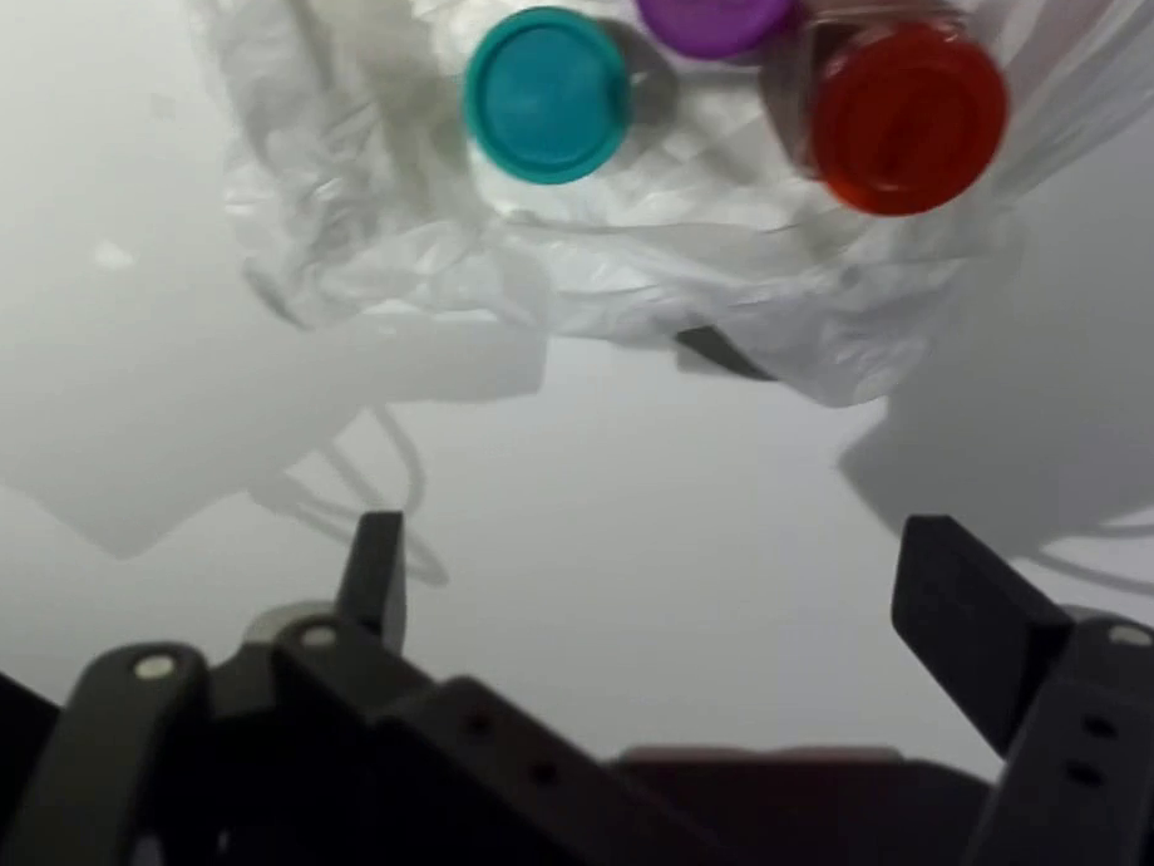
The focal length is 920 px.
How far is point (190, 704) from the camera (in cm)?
10.2
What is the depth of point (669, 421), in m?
0.395
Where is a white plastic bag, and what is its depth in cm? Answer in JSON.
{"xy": [691, 240], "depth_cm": 32.2}
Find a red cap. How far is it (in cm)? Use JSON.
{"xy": [908, 117], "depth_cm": 22.8}
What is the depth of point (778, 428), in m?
0.388
